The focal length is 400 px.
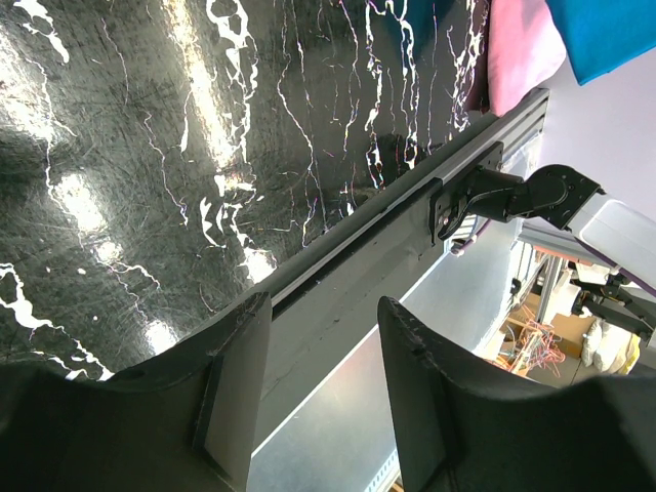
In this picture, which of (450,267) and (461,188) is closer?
(461,188)

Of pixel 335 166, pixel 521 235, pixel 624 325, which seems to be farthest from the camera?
pixel 624 325

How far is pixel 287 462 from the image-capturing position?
1.412 feet

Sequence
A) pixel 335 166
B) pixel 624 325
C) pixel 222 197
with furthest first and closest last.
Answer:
pixel 624 325, pixel 335 166, pixel 222 197

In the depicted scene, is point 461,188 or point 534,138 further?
point 534,138

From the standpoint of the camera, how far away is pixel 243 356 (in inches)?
4.03

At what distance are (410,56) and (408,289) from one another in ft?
0.904

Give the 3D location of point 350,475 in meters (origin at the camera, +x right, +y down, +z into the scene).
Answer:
(0.030, 0.330, 0.581)

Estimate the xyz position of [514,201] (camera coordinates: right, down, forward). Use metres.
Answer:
(0.223, -0.059, 0.481)

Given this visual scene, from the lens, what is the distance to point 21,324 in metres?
0.194

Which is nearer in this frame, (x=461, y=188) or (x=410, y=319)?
(x=410, y=319)

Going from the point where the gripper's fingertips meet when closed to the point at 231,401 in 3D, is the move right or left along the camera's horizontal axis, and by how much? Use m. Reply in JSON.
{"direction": "left", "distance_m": 0.021}

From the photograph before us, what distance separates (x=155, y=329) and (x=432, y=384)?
22.2 centimetres

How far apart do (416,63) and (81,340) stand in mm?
351

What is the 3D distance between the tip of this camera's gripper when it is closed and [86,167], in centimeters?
13.9

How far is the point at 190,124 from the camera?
22.7cm

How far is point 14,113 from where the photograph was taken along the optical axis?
0.547 ft

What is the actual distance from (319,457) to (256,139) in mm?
396

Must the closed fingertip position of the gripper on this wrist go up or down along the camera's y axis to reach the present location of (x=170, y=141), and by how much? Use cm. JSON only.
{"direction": "up", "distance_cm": 7.9}

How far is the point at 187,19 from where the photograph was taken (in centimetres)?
20.6

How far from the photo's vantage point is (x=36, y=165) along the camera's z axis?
178 mm

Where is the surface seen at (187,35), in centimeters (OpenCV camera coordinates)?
(-7.5, -11.3, 20.9)

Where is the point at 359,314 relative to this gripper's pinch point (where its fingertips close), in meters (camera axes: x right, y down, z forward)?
(0.034, 0.051, 0.289)

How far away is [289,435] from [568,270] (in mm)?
1328

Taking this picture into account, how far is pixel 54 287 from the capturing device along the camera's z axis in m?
0.200

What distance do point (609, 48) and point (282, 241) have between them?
1.250 feet

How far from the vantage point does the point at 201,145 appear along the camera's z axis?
0.236m
